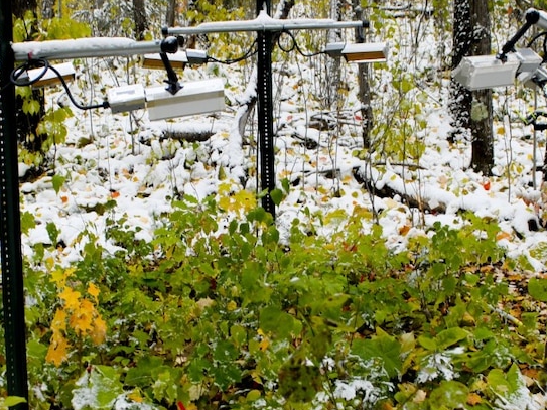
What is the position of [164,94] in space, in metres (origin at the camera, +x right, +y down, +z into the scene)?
(-0.37, -0.38, 2.44)

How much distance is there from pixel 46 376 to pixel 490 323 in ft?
6.13

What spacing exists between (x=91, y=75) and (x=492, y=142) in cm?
424

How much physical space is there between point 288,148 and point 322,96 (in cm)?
63

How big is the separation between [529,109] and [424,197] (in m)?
3.30

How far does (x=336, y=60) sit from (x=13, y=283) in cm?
471

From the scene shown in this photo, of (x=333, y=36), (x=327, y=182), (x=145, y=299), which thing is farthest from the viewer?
(x=333, y=36)

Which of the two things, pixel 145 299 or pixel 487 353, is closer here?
pixel 487 353

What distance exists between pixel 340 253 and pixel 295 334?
137 centimetres

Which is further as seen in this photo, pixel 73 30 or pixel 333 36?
pixel 333 36

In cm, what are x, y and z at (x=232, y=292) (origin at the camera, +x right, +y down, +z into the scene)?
(-19, 40, 331)

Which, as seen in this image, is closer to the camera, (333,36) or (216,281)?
(216,281)

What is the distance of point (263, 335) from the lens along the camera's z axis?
2981 mm

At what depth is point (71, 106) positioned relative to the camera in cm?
832

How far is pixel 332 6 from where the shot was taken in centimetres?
675

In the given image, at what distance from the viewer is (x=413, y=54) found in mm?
6964

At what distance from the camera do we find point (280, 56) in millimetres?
9269

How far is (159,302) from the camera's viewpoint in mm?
3259

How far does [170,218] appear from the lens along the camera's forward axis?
3774 millimetres

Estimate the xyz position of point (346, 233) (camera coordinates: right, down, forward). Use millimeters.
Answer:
(491, 192, 4966)

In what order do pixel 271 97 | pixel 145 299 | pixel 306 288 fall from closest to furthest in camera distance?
pixel 306 288 < pixel 145 299 < pixel 271 97

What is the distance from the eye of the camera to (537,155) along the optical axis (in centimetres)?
698

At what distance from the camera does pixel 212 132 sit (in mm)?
7044
